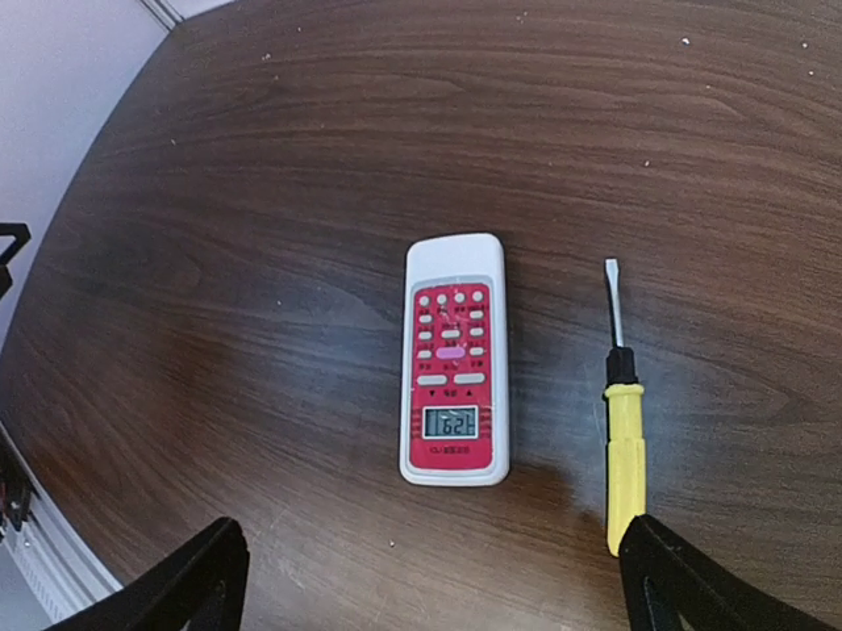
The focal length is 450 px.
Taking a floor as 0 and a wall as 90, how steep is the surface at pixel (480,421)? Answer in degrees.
About 3 deg.
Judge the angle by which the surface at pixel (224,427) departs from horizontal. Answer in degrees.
About 0 deg.
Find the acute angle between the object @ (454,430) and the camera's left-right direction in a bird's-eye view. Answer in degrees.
About 88 deg.
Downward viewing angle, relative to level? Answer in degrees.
About 63 deg.
